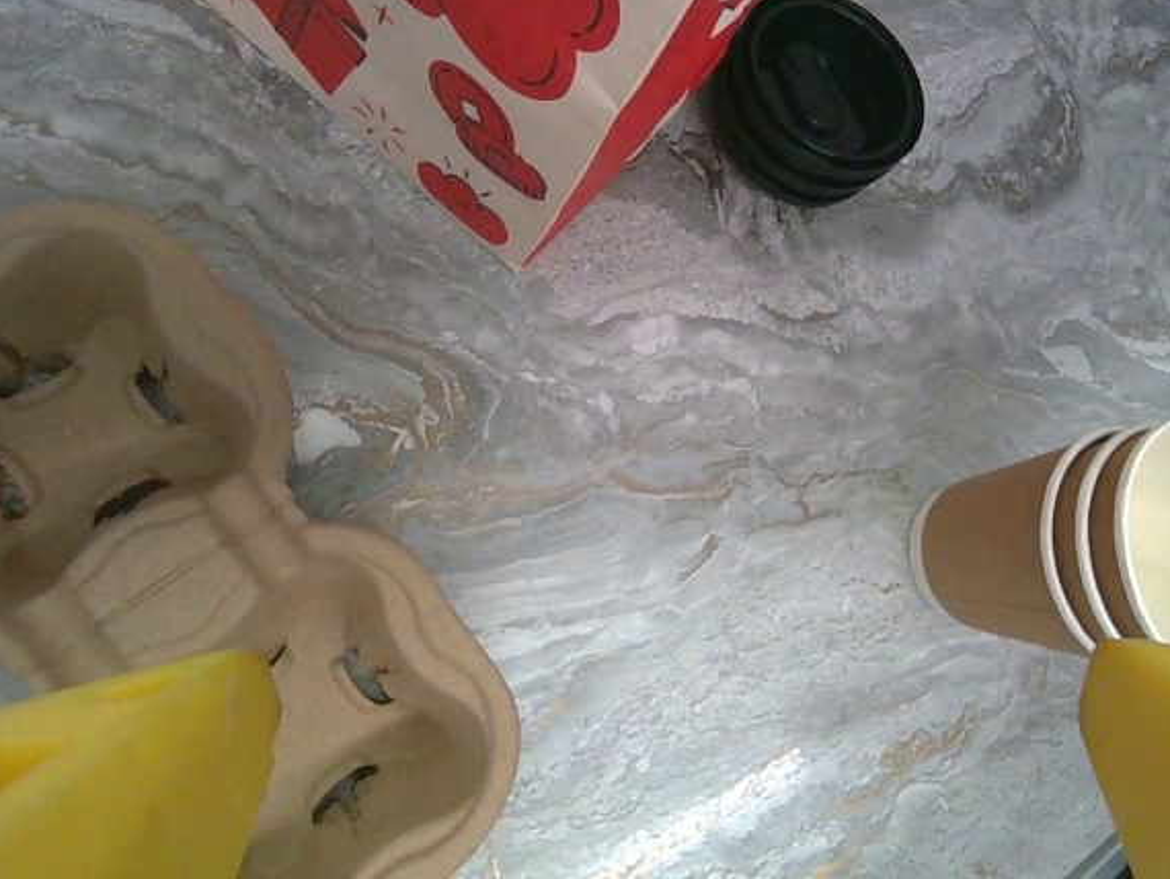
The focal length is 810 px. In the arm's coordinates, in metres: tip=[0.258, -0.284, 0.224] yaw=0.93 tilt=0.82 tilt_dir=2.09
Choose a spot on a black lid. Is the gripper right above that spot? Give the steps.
Black lid: at (813, 87)
Where the gripper would land: (469, 652)
Offset right in the image ~ 0.139 m
Offset up in the image ~ 0.237 m
Image right, in the arm's axes = (cos(yaw), sin(yaw)) = (cos(0.93), sin(0.93)) = (0.598, 0.802)
Image up, in the arm's axes = (-sin(yaw), cos(yaw)) = (-0.802, 0.598)
Move = offset right * image right + offset up * image up = 0.139 * (0.598, 0.802) + 0.237 * (-0.802, 0.598) = (-0.107, 0.253) m
Target = tip + move = (0.258, -0.284) + (-0.107, 0.253) = (0.151, -0.031) m
Distance to move = sqrt((-0.107)**2 + 0.253**2) = 0.275 m
Lined up (within 0.02 m)? 0.275 >= 0.02, so no
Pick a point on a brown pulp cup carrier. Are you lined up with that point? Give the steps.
Brown pulp cup carrier: at (157, 545)
Where the gripper would land: (469, 652)
Offset right in the image ~ -0.081 m
Offset up in the image ~ 0.027 m
Image right, in the arm's axes = (cos(yaw), sin(yaw)) = (cos(0.93), sin(0.93)) = (0.598, 0.802)
Image up, in the arm's axes = (-sin(yaw), cos(yaw)) = (-0.802, 0.598)
Move = offset right * image right + offset up * image up = -0.081 * (0.598, 0.802) + 0.027 * (-0.802, 0.598) = (-0.070, -0.049) m
Target = tip + move = (0.258, -0.284) + (-0.070, -0.049) = (0.188, -0.333) m
Distance to move = sqrt((-0.070)**2 + (-0.049)**2) = 0.085 m
Lined up (within 0.02 m)? 0.085 >= 0.02, so no
